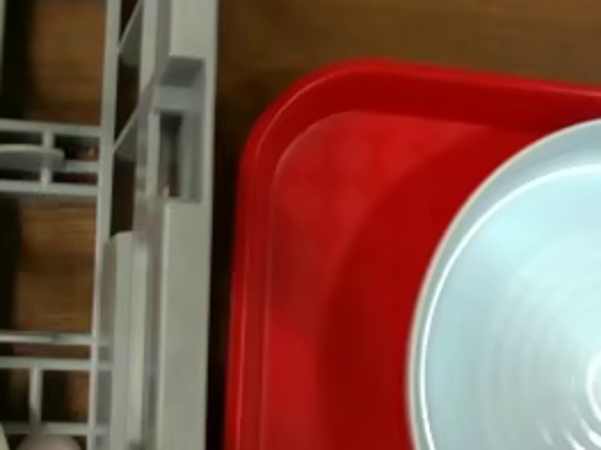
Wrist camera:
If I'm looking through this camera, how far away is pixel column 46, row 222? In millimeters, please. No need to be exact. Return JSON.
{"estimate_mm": 223}
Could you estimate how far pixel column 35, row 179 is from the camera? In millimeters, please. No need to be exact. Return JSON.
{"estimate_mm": 221}
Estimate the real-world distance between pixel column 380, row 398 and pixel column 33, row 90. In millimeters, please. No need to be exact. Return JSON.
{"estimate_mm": 151}
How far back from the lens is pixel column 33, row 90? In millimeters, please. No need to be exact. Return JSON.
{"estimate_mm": 224}
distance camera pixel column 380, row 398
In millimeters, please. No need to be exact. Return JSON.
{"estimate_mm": 253}
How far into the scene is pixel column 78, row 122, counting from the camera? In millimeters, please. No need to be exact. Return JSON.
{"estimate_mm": 227}
